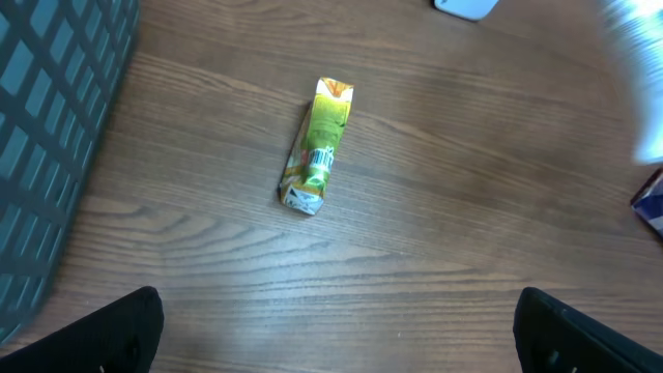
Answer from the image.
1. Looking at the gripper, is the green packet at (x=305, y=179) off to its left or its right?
Left.
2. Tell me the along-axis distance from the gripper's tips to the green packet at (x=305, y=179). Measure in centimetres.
Roughly 21.0 centimetres.
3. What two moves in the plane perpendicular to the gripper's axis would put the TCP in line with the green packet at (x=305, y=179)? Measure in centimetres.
Left 2.5 centimetres and down 5.8 centimetres.
